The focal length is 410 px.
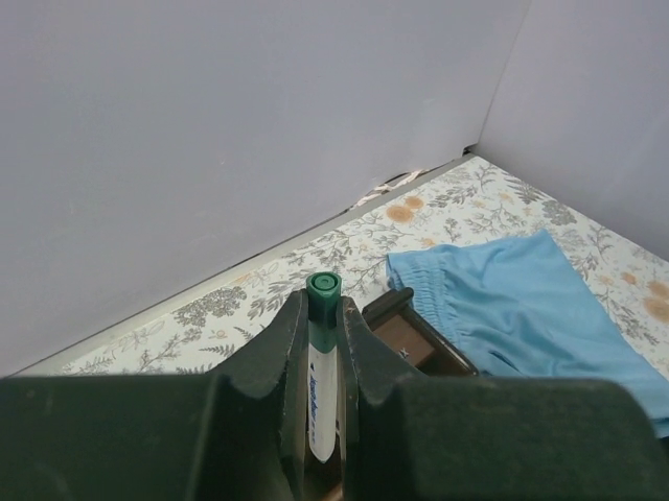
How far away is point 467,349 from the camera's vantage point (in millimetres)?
384

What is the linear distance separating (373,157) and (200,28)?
0.333m

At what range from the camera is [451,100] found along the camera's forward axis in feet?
2.162

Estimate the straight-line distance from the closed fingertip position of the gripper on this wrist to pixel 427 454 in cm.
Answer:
11.7

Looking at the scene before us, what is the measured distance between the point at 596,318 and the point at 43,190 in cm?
58.0

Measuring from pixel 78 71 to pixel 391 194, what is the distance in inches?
18.09

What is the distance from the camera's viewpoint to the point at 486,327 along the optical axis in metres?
0.404

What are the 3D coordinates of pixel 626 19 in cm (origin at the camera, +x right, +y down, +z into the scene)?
(40.4, -31.6, 54.6)

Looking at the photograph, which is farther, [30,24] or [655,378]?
[655,378]

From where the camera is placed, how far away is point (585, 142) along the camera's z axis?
2.108 ft

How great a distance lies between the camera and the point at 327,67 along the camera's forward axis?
1.505 ft

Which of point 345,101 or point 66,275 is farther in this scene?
point 345,101

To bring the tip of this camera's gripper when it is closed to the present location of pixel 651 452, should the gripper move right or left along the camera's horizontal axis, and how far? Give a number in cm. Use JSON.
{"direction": "right", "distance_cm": 2.6}

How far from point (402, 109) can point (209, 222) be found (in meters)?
0.327

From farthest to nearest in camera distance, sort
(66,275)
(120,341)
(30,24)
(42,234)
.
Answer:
(120,341), (66,275), (42,234), (30,24)

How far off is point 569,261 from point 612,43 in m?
0.319

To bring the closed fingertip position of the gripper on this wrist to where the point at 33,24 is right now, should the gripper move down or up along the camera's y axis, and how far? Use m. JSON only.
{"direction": "up", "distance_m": 0.169}

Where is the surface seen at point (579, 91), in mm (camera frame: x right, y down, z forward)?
(388, -250, 620)

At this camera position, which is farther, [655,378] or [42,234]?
[655,378]

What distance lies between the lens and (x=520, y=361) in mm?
406

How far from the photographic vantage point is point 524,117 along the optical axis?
0.700 m

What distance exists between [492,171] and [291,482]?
2.396 feet

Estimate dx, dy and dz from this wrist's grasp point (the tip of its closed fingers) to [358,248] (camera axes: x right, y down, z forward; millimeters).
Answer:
(44, -25, 399)

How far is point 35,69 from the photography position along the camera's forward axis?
0.919 ft

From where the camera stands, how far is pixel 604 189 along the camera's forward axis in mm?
647

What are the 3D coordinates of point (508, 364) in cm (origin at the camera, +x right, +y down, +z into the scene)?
(17.7, 10.7, 39.6)

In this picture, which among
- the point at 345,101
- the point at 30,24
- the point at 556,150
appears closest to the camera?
the point at 30,24
